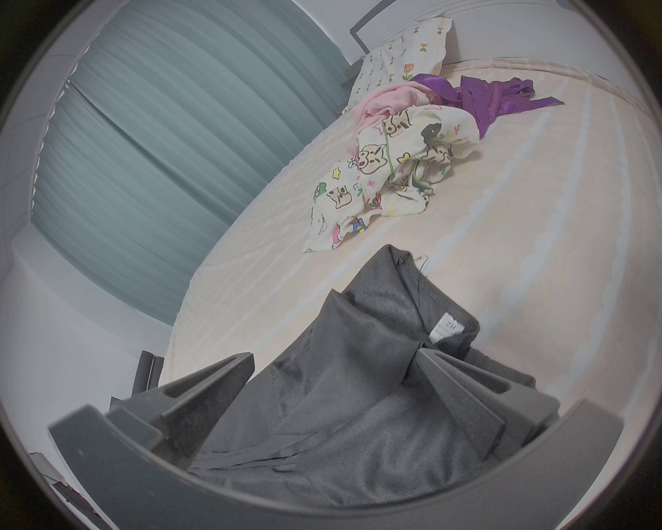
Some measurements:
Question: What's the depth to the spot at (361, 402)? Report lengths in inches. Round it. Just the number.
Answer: 5

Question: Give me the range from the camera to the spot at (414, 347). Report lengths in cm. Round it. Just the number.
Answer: 12

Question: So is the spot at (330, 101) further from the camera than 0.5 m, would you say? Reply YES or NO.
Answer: YES

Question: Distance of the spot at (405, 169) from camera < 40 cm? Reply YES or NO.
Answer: YES

